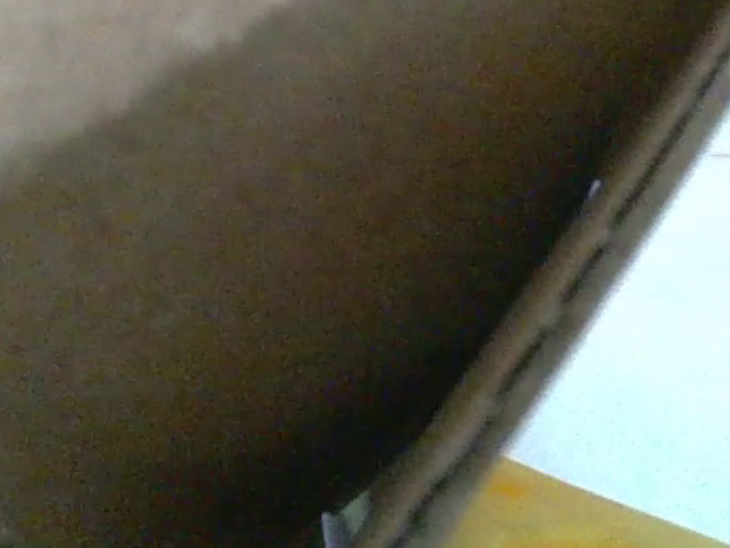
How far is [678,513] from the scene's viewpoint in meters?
0.181

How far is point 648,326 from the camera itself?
19.3cm

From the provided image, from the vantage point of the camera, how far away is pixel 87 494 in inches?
2.86

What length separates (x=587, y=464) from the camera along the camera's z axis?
18.4cm

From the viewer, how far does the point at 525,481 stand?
0.272ft

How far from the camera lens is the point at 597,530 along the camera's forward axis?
7.4cm

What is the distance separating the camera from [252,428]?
8.2 cm

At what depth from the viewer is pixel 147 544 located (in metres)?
0.073
